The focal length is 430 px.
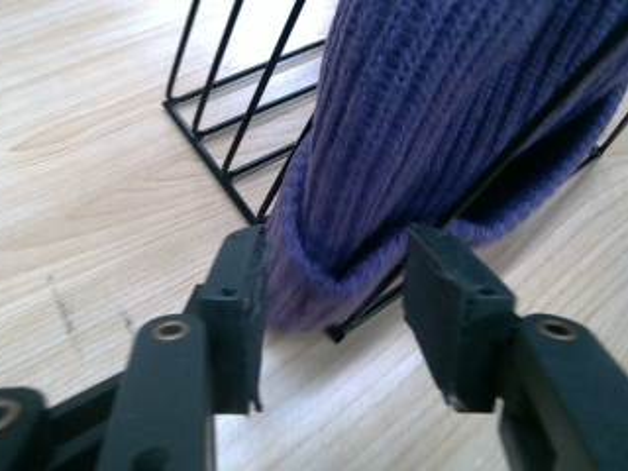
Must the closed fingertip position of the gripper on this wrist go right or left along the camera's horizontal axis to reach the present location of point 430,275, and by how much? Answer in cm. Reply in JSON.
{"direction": "right", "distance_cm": 2.0}

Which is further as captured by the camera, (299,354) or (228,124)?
(228,124)

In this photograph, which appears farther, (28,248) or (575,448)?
(28,248)

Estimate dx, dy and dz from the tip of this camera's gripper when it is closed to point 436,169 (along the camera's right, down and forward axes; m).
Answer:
(0.031, -0.026, 0.009)

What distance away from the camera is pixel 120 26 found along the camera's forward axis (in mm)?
267

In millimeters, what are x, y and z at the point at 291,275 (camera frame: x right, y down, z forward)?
(-7, 12, 132)

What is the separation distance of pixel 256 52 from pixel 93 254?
0.160 meters

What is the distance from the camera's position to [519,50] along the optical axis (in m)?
0.103

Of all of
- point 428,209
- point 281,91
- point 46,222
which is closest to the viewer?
point 428,209

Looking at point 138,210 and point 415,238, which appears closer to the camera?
point 415,238

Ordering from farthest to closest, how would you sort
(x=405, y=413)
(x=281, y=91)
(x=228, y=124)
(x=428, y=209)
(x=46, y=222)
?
(x=281, y=91) → (x=228, y=124) → (x=46, y=222) → (x=405, y=413) → (x=428, y=209)

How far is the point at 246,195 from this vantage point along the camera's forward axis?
0.211 m

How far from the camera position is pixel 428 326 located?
0.090 meters

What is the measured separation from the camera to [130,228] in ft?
0.637

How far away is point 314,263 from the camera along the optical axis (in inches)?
5.08

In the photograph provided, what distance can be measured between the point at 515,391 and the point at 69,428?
7.1 centimetres

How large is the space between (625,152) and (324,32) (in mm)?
195

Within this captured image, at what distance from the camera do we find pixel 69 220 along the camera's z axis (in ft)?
0.633

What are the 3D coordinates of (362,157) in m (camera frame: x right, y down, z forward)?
(0.012, -0.020, 0.111)

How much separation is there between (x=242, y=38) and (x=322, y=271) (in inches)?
8.02

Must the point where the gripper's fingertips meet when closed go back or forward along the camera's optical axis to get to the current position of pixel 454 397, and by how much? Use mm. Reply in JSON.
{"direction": "back", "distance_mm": 32}

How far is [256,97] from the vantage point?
0.185 metres

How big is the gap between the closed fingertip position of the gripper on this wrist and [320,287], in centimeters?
1.7

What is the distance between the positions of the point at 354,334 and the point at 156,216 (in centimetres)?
10.7

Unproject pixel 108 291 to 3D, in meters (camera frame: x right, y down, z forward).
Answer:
(-0.088, 0.024, 0.179)

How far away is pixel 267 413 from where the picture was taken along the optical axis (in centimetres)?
16.3

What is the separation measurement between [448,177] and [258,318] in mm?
74
